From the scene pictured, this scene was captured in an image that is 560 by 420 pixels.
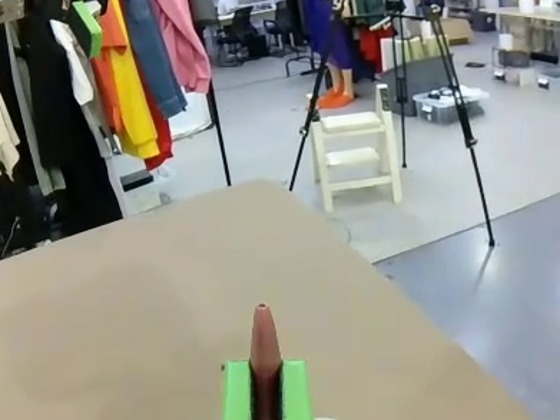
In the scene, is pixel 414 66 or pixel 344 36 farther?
pixel 344 36

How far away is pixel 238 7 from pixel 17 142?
185.83 inches

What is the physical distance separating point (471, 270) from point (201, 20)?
1.499 meters

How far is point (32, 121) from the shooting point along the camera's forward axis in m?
1.635

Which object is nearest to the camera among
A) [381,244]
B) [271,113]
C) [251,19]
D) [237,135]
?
[381,244]

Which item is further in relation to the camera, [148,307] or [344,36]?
[344,36]

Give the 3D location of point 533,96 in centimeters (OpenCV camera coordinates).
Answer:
(228.5, -105.0, 426.4)

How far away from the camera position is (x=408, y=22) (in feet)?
12.386

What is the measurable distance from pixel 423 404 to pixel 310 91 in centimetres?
473.1

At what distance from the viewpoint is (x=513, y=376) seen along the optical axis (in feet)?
5.134

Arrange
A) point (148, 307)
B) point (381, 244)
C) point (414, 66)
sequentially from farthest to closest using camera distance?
point (414, 66) > point (381, 244) > point (148, 307)

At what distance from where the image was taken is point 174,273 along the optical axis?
2.191ft

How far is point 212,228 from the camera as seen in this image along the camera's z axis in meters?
0.764

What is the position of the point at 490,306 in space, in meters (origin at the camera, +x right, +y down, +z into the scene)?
(0.832, 0.366, 1.915)

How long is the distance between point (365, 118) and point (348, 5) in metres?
1.673

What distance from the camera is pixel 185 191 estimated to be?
3249 millimetres

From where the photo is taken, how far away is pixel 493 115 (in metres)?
3.871

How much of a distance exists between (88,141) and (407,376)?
1618 millimetres

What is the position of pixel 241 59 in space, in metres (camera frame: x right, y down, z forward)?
(-0.452, -1.809, 6.075)

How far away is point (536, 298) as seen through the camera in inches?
74.42

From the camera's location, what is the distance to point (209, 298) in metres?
0.605

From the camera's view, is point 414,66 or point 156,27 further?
point 414,66

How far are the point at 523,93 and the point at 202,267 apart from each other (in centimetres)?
447.0
